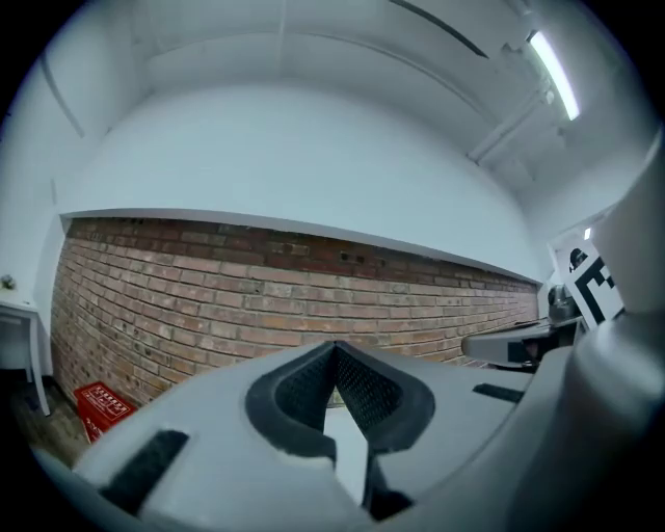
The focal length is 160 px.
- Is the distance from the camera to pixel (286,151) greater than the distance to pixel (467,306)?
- no
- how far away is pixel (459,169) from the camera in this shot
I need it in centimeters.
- 104.4 centimeters
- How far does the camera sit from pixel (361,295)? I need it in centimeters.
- 65.2 centimeters
